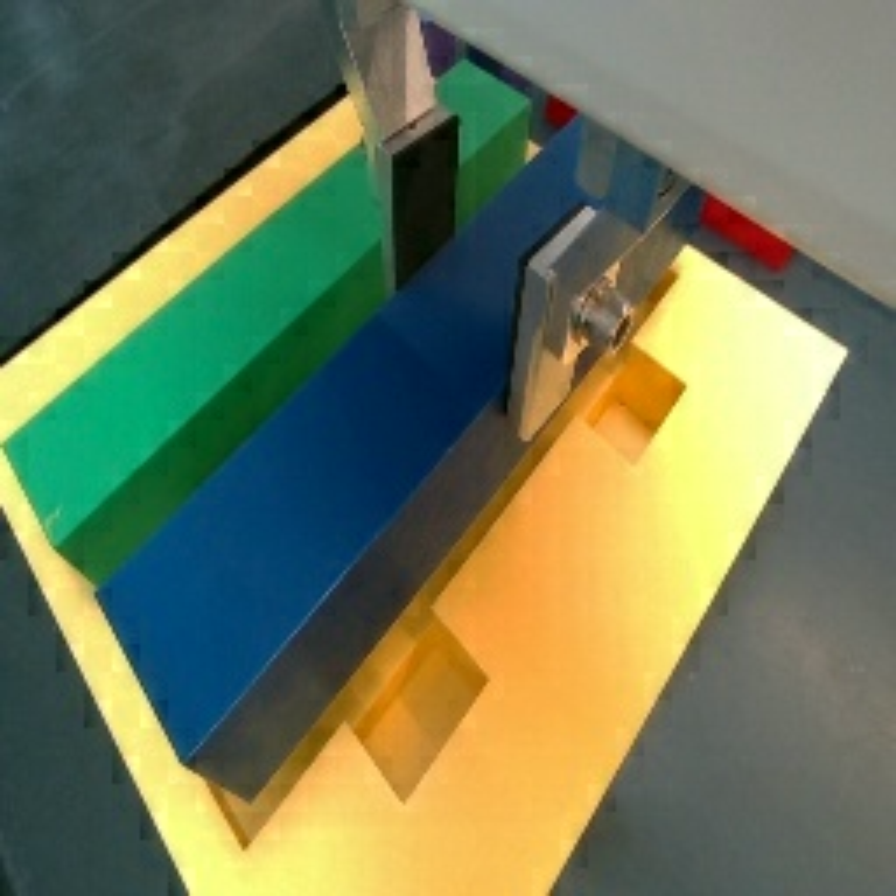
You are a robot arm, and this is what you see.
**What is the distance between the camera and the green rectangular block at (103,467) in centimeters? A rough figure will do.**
15 centimeters

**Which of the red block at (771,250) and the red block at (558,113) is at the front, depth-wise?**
the red block at (771,250)

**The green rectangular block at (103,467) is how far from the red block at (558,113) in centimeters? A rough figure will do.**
29 centimeters

